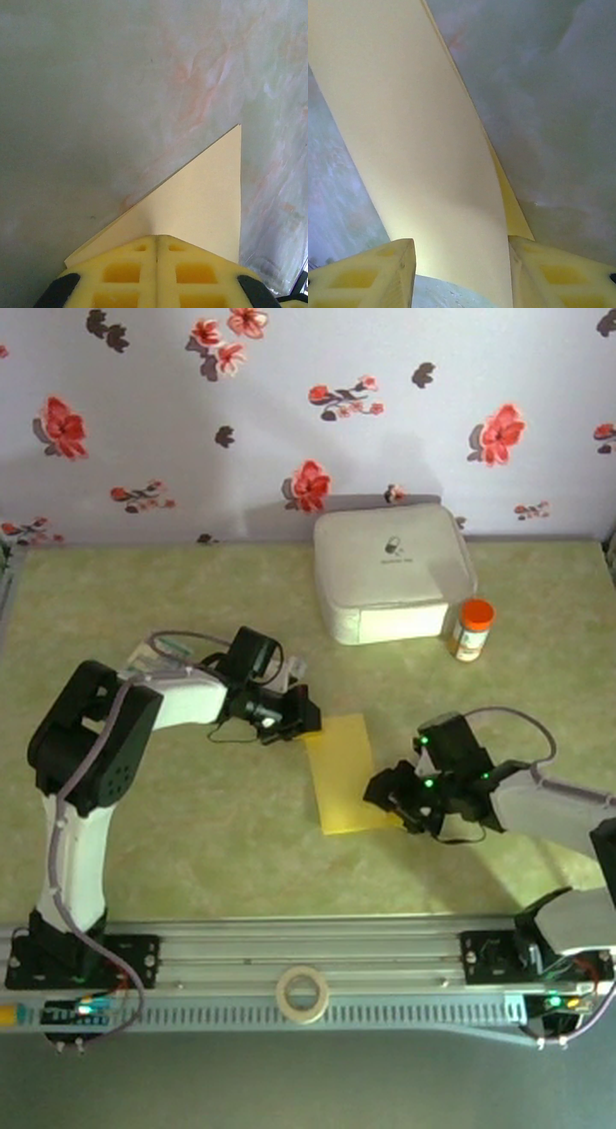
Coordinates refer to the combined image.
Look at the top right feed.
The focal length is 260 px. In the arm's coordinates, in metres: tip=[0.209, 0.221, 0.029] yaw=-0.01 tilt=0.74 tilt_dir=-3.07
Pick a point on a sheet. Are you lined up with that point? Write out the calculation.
Sheet: at (405, 140)
Going straight down, the gripper lands at: (488, 221)
Error right in the image ~ -0.045 m
Error up in the image ~ 0.023 m
Image right, in the arm's axes = (cos(yaw), sin(yaw)) = (cos(-0.01), sin(-0.01)) = (1.000, -0.010)
Image up, in the arm's axes = (-sin(yaw), cos(yaw)) = (0.010, 1.000)
Move = error right * image right + error up * image up = -0.045 * (1.000, -0.010) + 0.023 * (0.010, 1.000) = (-0.045, 0.023) m
Target = tip + move = (0.209, 0.221) + (-0.045, 0.023) = (0.164, 0.244) m
Distance to move = sqrt((-0.045)**2 + 0.023**2) = 0.051 m
Lined up (within 0.02 m)? 0.051 >= 0.02, so no
